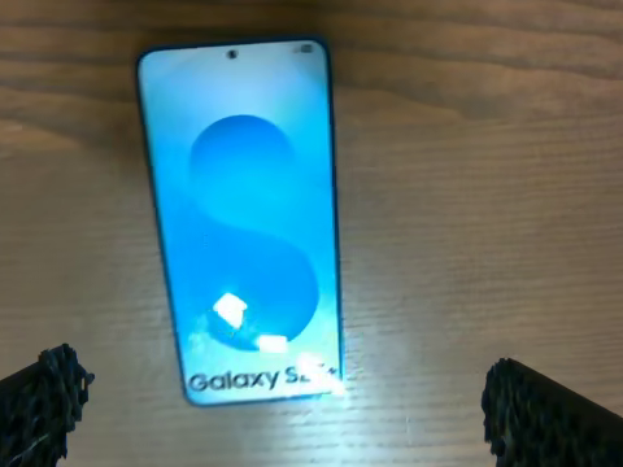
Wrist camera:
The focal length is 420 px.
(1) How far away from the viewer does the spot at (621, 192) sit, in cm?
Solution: 20.3
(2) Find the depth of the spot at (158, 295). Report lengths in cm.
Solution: 18.5
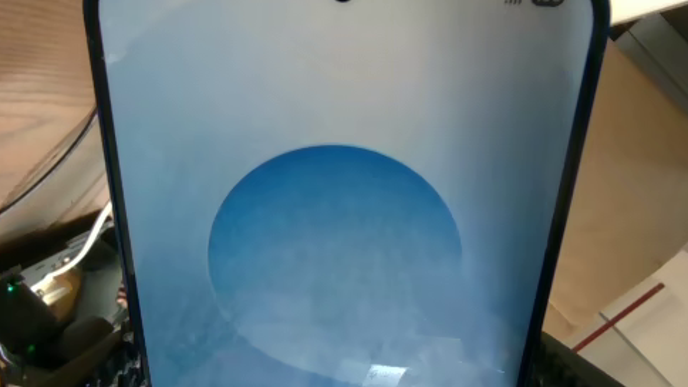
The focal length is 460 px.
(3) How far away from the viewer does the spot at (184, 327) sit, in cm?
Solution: 8.5
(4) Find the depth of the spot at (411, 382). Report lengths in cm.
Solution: 8.9
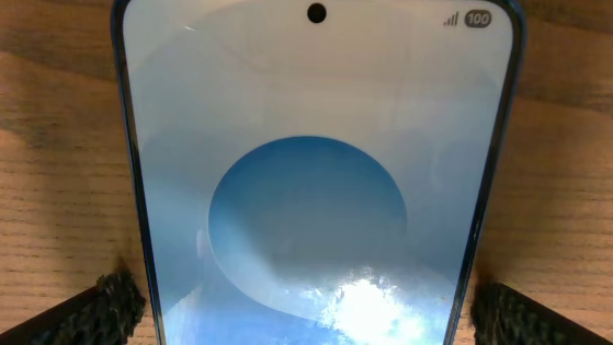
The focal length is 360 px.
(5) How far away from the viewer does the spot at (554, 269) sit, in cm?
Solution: 9.2
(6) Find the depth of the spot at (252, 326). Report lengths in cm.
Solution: 8.8
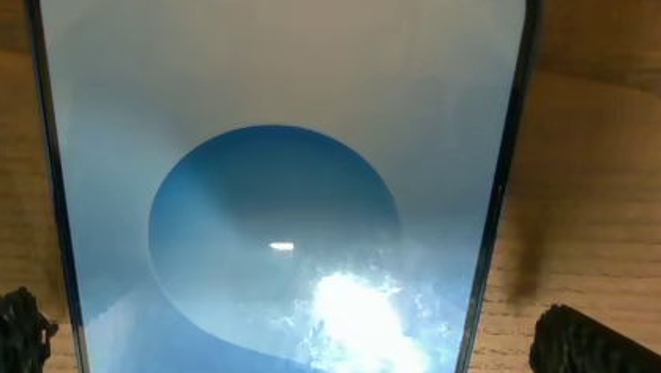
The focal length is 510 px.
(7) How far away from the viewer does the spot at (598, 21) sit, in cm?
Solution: 8.5
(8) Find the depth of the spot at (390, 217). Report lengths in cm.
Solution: 8.9
